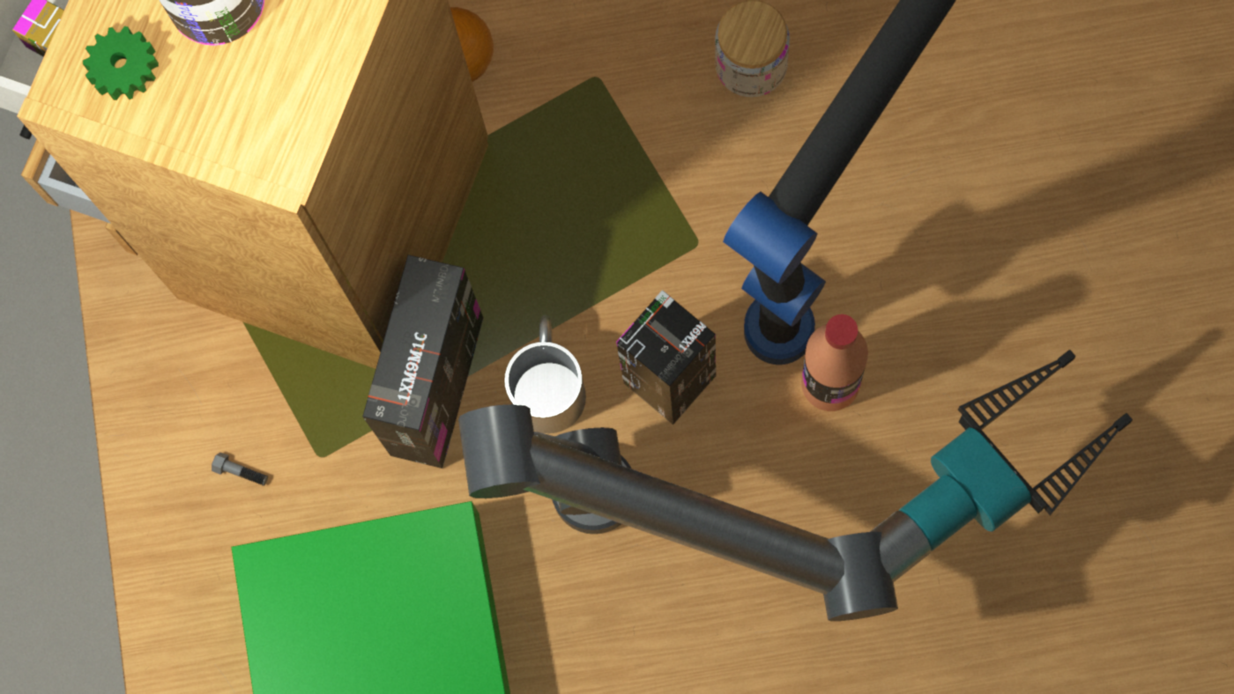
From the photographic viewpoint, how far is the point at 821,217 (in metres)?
2.522

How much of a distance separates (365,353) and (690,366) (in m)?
0.345

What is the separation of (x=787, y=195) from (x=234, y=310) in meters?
0.684

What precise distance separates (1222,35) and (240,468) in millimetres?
1120

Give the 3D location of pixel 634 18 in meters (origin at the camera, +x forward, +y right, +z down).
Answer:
(2.581, 0.018, -0.351)

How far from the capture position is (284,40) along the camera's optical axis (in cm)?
195.9

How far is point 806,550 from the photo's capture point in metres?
2.223

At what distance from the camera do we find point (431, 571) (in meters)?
2.376

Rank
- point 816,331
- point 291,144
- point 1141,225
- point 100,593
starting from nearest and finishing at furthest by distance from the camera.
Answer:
point 291,144
point 816,331
point 1141,225
point 100,593

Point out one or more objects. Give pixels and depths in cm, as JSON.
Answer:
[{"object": "mug", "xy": [546, 382], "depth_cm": 248.9}, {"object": "gear", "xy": [115, 52], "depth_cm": 194.6}]

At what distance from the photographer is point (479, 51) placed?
8.241 feet

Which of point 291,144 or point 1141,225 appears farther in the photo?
point 1141,225

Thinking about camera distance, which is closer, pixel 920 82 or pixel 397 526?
pixel 397 526

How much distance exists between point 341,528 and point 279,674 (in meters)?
0.153

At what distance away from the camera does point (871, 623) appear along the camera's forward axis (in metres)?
2.423

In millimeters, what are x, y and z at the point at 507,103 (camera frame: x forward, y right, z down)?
(2564, -116, -258)

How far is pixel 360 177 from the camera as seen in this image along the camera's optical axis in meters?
2.069

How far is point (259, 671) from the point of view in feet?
7.742
